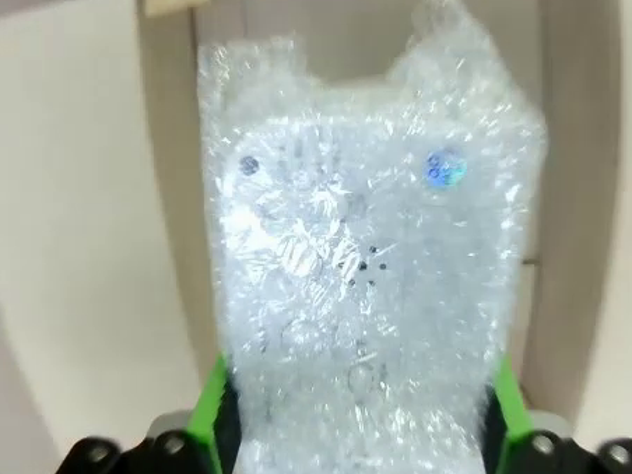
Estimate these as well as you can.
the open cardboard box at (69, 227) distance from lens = 26 centimeters
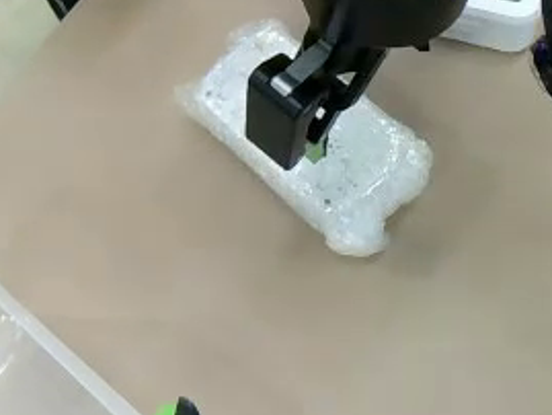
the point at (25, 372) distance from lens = 51 centimeters
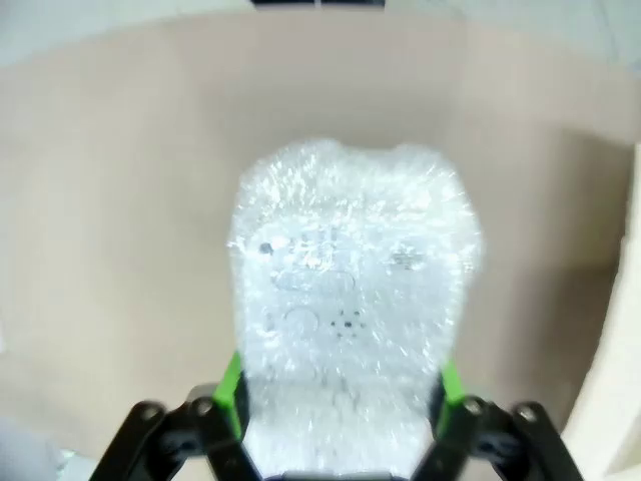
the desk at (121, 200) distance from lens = 33 centimeters
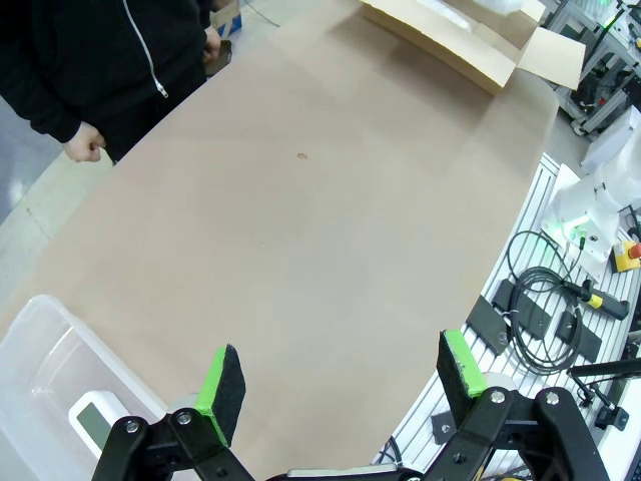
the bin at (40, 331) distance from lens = 38 centimeters
